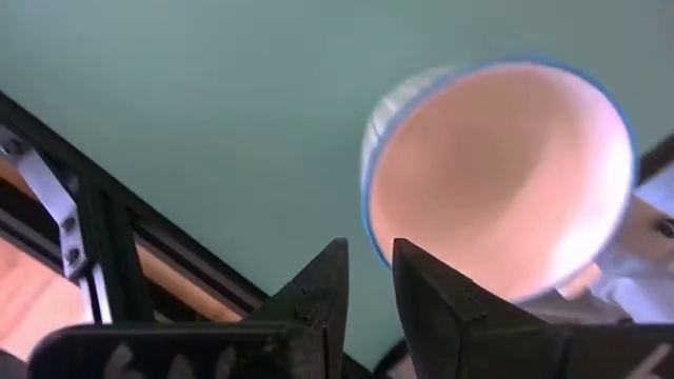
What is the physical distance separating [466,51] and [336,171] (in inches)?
3.89

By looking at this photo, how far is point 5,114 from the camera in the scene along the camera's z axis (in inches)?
6.94

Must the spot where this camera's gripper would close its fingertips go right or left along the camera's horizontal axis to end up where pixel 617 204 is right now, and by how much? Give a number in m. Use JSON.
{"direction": "right", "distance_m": 0.075}

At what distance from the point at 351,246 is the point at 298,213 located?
0.041m

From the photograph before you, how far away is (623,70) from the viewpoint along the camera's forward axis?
190 millimetres

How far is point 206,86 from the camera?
188 mm

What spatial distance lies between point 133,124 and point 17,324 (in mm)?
190

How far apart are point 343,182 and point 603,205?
0.133 metres

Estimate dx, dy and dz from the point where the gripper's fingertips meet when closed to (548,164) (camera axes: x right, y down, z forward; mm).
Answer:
(59, -28, 3)

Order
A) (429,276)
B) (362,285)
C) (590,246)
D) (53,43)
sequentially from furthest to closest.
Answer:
1. (362,285)
2. (53,43)
3. (590,246)
4. (429,276)

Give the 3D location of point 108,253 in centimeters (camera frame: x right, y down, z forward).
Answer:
(-10.9, 2.8, 15.9)

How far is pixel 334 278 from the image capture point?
0.075 metres

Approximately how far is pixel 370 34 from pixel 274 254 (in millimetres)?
148

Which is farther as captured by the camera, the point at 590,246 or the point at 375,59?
the point at 375,59

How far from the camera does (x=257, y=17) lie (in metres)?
0.176

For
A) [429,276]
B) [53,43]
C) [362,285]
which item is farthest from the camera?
[362,285]

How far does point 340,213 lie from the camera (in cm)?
21.8

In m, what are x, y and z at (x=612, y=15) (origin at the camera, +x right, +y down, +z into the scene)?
(0.144, -0.094, 0.179)

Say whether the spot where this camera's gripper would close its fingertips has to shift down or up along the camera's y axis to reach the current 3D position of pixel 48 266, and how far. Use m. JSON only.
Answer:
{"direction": "down", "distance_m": 0.026}

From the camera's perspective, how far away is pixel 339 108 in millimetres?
196

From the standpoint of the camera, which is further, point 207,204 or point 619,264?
point 619,264

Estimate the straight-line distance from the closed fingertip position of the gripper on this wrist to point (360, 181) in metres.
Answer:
0.104

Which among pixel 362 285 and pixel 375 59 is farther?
pixel 362 285

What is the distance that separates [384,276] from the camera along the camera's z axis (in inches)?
9.20

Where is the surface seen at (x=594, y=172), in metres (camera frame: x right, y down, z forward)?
(0.079, -0.006, 0.105)

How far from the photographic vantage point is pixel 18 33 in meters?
0.174

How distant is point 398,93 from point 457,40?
42mm
